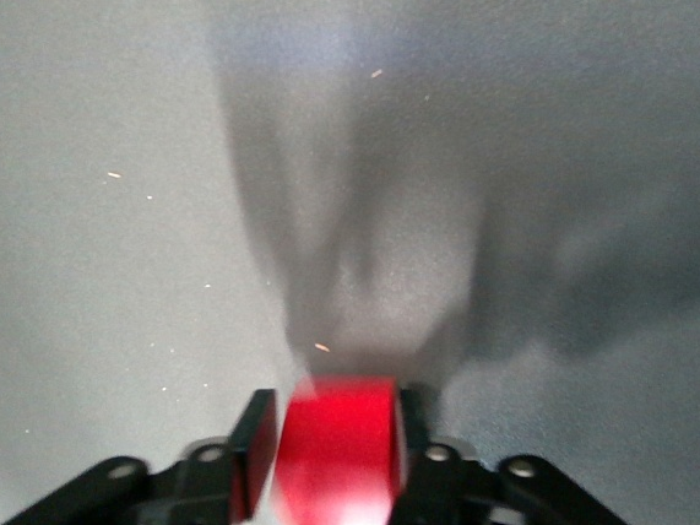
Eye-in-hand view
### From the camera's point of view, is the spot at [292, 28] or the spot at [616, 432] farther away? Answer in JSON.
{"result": "spot at [616, 432]"}

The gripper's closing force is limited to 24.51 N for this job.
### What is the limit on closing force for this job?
The closing force is limited to 24.51 N.

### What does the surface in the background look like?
It is a plain grey surface with shadows and a few tiny light specks on it.

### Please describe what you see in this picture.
A red block sits between two black gripper fingers at the bottom of the view. Behind it is a mostly bare grey surface with a few small pale specks and soft, dark shadows.

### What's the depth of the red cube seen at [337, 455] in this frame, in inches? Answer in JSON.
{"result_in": 5.2}

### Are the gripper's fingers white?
No, the gripper's fingers are black.

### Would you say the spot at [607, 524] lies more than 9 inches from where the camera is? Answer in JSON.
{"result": false}

